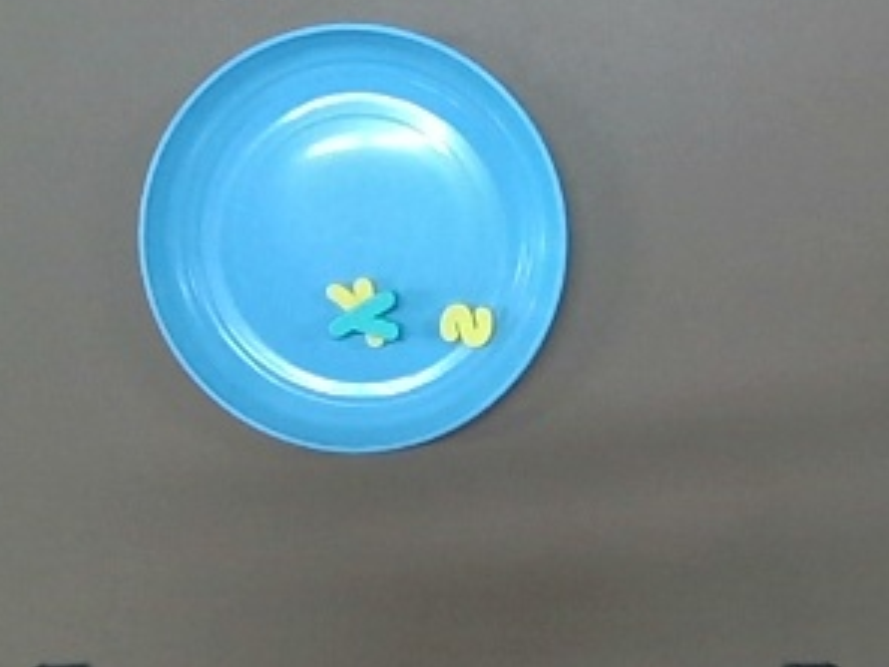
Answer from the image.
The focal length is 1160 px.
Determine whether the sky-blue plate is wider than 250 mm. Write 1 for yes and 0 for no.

0

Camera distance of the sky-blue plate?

547 mm.

